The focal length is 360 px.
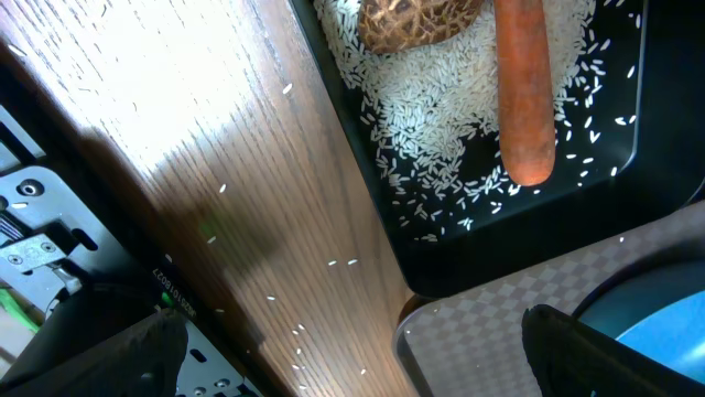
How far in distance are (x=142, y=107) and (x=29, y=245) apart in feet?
0.288

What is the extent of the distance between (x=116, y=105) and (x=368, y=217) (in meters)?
0.156

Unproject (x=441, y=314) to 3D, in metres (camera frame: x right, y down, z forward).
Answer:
(0.071, 0.095, 0.295)

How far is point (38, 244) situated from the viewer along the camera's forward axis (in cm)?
17.6

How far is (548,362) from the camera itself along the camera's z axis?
83mm

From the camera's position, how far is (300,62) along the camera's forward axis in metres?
0.184

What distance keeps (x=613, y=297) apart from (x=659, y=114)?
6.31 inches

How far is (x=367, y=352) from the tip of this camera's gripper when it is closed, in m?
0.244

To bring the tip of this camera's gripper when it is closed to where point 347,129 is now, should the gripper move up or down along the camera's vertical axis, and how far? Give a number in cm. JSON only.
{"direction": "up", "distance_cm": 7.2}

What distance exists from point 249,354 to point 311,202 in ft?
0.510

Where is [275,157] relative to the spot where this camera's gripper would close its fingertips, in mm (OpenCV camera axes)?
(-46, -58, 114)

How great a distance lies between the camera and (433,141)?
0.214 meters

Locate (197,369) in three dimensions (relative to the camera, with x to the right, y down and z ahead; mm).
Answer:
(-112, 121, 252)

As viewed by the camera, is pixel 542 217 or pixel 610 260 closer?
pixel 542 217

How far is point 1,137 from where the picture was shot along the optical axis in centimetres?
16.6

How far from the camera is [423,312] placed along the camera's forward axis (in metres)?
0.291

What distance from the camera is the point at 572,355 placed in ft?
0.244

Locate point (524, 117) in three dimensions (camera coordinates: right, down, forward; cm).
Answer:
(8.8, -4.2, 18.5)

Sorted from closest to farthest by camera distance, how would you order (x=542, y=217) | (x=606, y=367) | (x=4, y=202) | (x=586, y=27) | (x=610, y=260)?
1. (x=606, y=367)
2. (x=4, y=202)
3. (x=586, y=27)
4. (x=542, y=217)
5. (x=610, y=260)

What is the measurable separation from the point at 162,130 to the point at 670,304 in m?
0.359

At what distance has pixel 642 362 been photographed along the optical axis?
0.066 meters

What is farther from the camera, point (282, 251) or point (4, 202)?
point (282, 251)

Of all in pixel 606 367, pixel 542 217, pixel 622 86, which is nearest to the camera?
pixel 606 367

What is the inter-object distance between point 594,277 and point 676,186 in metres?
0.107

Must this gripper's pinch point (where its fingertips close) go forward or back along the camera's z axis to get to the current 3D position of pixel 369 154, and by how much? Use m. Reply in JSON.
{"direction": "forward", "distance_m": 0.119}

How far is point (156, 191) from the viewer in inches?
8.28

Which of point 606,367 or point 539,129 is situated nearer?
point 606,367
